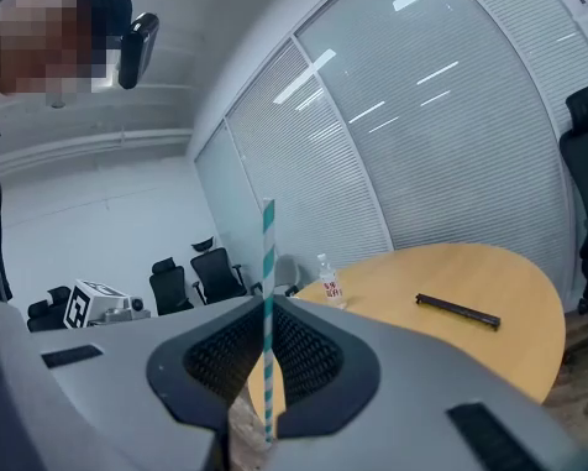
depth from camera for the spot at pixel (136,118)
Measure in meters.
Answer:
1.837 meters.
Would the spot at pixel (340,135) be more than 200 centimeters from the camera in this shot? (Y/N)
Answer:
N.
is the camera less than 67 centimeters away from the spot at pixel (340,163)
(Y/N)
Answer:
N.
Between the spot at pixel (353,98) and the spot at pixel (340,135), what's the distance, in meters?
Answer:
0.251 meters.
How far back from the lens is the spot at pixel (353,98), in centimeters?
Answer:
94.4 centimeters.
